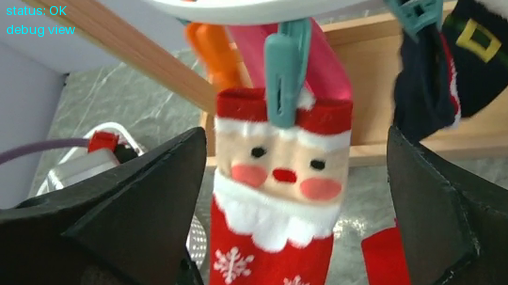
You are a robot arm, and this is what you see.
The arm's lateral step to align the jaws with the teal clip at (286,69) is 0.4 cm left.
